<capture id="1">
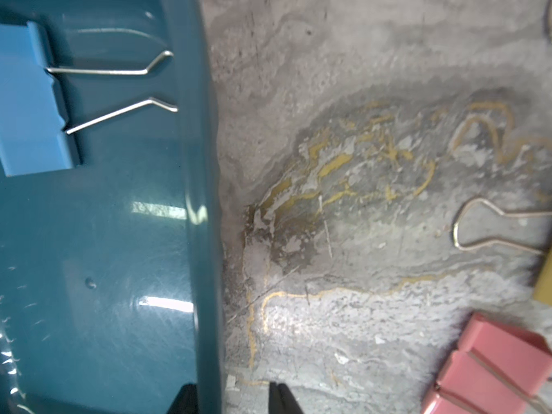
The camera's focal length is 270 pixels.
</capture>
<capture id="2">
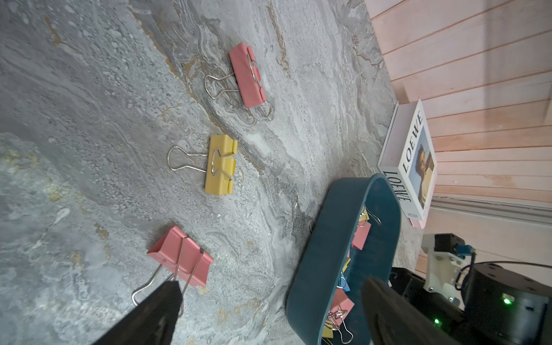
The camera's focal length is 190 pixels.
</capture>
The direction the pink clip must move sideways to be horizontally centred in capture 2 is right.
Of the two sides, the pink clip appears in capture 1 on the right.
